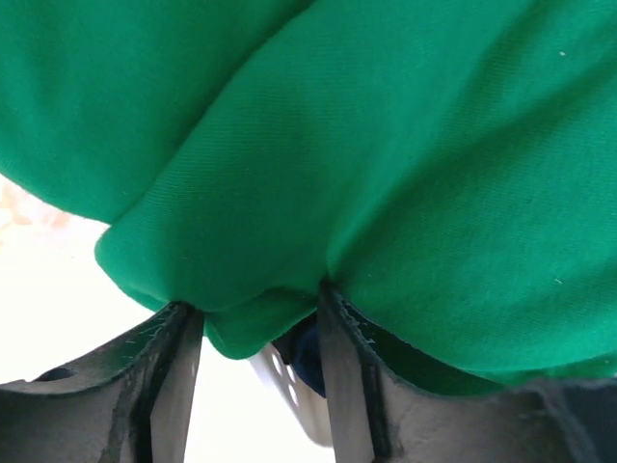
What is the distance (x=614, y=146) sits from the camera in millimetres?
93

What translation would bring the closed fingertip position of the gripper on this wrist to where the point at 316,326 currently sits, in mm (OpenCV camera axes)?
(20, 14, 9)

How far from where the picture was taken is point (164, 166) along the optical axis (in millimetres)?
108

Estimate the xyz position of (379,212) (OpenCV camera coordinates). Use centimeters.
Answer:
(1.9, -0.5, 11.5)

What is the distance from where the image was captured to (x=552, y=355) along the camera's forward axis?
0.357ft

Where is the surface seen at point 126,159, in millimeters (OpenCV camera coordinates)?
(-48, -19, 106)

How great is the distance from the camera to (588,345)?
10.7 cm

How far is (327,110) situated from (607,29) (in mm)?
57

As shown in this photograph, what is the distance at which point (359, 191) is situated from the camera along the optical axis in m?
0.112

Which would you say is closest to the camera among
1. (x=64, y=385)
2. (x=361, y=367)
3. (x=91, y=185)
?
(x=64, y=385)

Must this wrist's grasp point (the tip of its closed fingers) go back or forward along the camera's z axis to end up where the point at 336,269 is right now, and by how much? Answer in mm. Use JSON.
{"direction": "back", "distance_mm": 21}

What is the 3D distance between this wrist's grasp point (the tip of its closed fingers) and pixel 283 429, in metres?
0.139

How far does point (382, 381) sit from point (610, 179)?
0.068m

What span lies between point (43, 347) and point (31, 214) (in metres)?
0.074

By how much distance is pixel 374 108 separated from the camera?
9.9 centimetres

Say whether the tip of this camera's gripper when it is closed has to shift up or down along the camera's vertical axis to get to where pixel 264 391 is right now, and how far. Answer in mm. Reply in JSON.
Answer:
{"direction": "down", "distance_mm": 71}

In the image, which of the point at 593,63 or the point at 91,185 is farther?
the point at 91,185

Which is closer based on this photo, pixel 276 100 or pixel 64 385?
pixel 64 385

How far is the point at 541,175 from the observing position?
9.8cm

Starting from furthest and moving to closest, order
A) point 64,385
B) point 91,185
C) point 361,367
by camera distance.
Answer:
point 91,185
point 361,367
point 64,385

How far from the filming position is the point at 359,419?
85 mm

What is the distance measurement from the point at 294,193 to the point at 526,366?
0.075m

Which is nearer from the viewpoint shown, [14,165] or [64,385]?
[64,385]

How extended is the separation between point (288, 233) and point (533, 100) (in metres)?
0.065

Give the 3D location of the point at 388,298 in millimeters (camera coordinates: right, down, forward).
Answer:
(22, 19, 120)

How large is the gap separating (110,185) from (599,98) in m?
0.117

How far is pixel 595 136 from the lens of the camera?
0.093 meters
